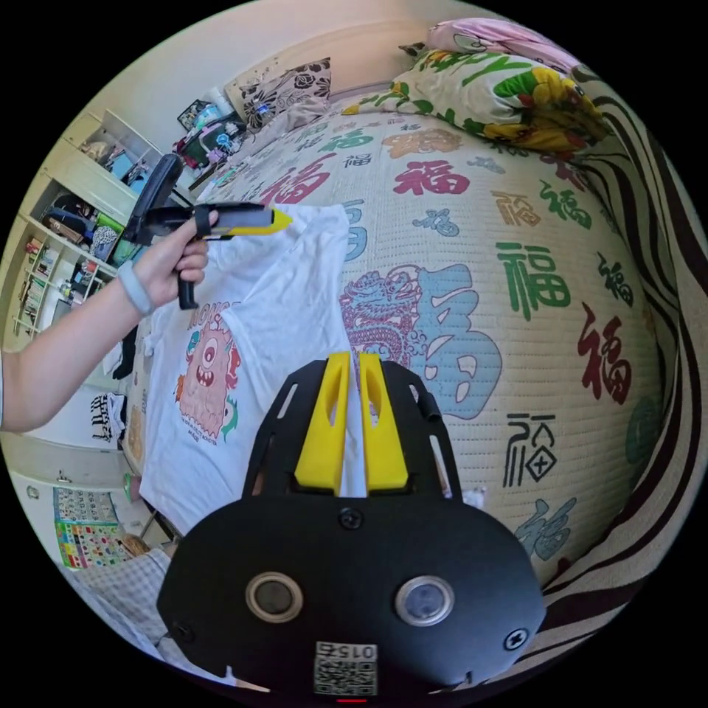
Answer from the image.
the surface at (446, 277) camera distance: 19.7 cm.
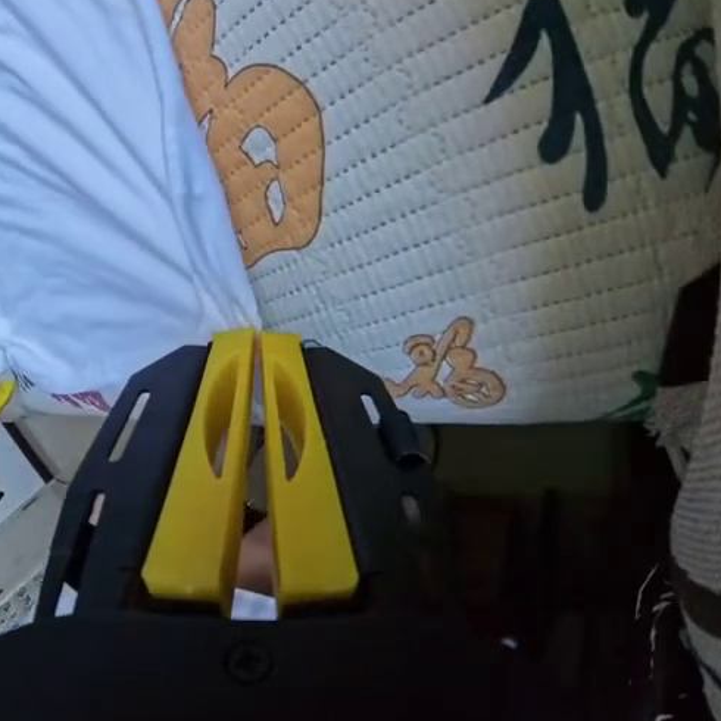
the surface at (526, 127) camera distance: 12.5 cm.
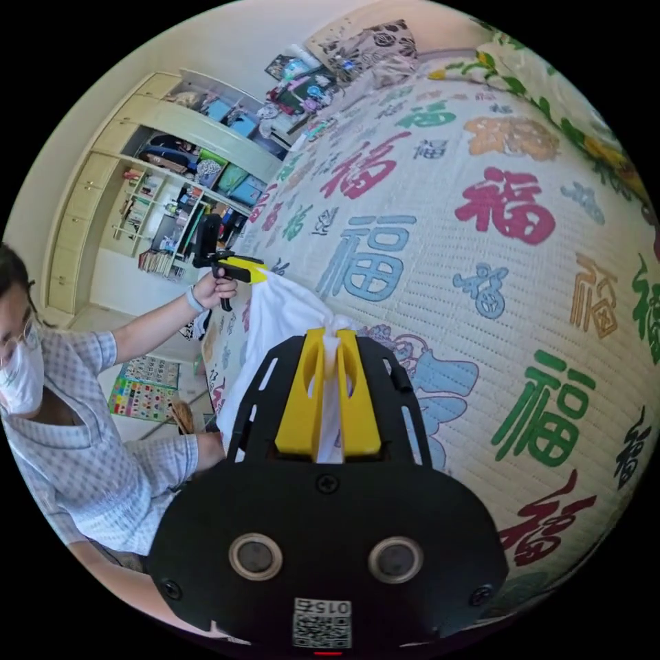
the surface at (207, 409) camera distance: 160.5 cm.
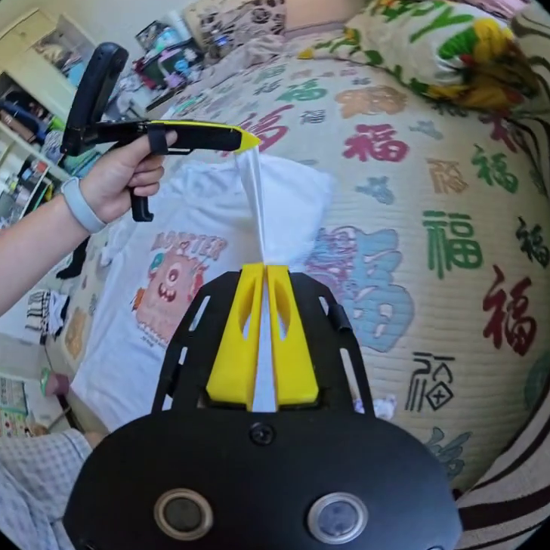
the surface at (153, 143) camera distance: 17.2 cm.
